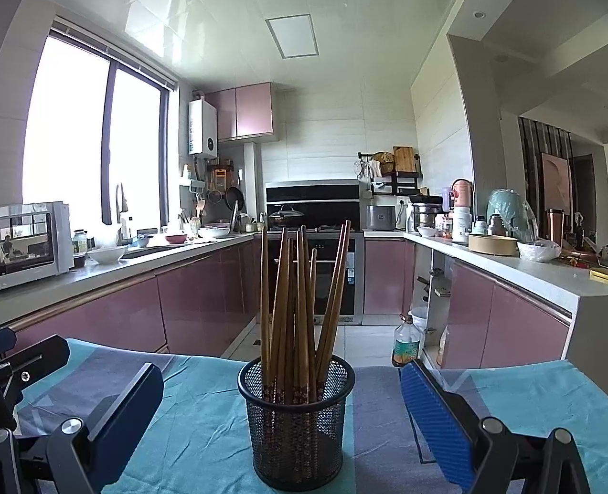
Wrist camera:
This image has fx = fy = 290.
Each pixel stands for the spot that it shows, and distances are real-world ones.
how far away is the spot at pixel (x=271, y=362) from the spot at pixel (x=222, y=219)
Estimated: 2.7 metres.
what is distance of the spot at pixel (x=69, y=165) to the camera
Looks like 1.2 metres.
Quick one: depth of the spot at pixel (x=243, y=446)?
That's 0.2 metres.
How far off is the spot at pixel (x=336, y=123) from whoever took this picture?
Close to 2.7 metres.
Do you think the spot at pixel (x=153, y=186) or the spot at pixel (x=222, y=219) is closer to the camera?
The spot at pixel (x=153, y=186) is nearer the lens.
